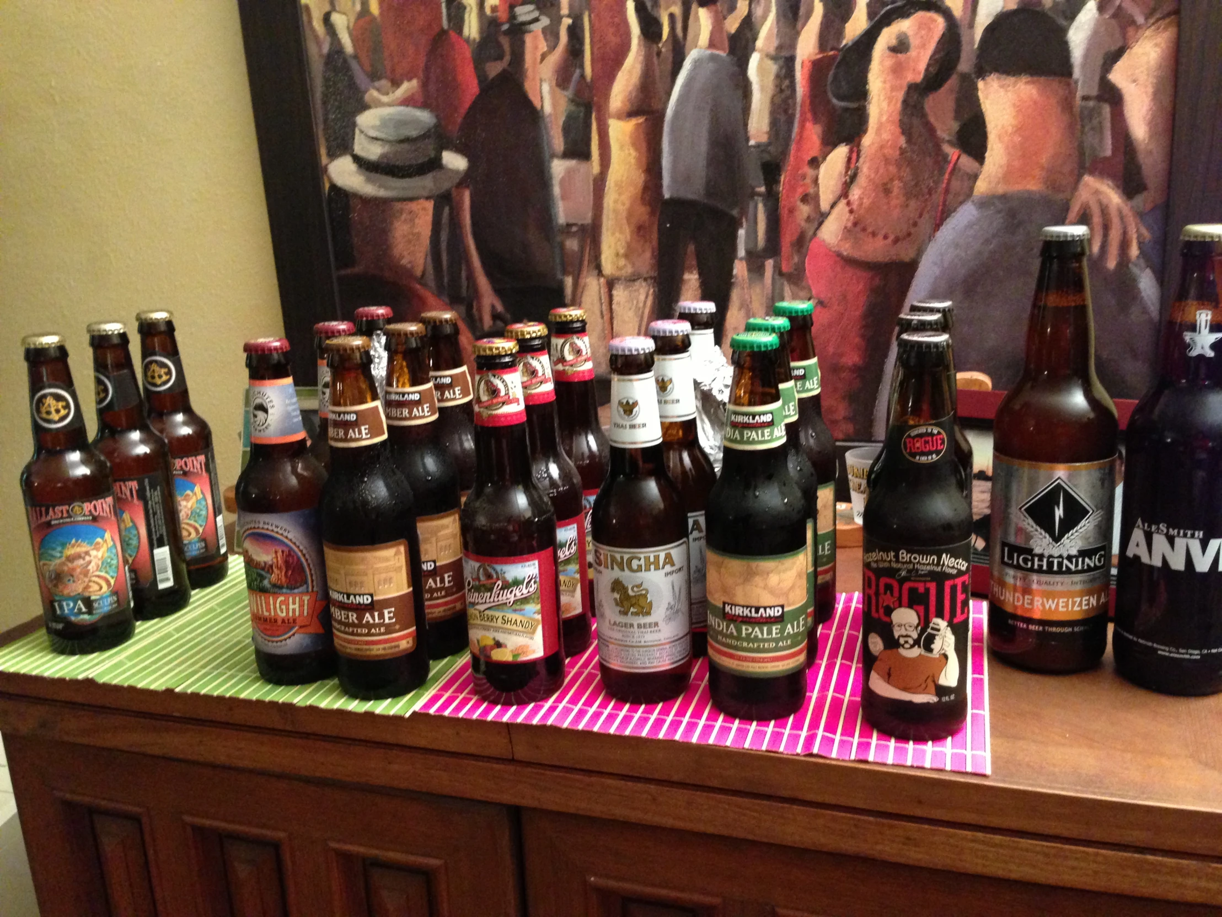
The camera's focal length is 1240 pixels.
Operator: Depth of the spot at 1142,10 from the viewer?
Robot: Approximately 1071 millimeters.
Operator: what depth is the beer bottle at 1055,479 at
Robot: The depth is 787 millimeters.
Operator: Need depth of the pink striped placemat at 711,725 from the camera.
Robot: Somewhere near 777 millimeters.
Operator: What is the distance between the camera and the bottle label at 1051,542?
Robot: Somewhere near 793 millimeters.
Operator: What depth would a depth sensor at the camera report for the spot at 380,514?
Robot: Roughly 802 millimeters.
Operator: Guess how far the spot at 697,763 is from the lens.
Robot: The camera is 761 millimeters from the spot at 697,763.
